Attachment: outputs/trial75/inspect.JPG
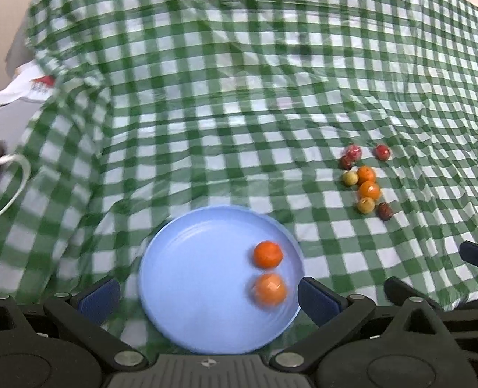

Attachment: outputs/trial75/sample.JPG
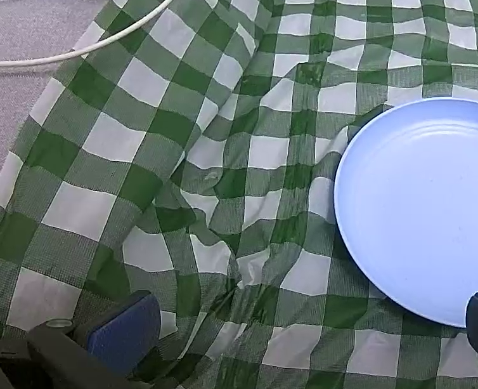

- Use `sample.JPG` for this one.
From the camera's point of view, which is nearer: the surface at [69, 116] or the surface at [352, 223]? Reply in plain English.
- Closer: the surface at [69, 116]
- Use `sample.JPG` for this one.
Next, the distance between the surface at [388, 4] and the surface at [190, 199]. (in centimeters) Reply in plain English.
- I'd say 31.7 centimetres.
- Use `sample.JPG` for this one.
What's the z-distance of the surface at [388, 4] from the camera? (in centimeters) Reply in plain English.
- Somewhere near 47.6 centimetres.
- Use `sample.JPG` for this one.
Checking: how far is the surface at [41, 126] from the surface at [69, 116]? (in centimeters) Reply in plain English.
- It comes to 2.1 centimetres.
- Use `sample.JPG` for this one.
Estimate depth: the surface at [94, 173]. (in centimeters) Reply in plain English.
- Estimated at 26.5 centimetres.
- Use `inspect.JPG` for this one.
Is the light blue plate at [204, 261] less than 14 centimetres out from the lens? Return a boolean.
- false
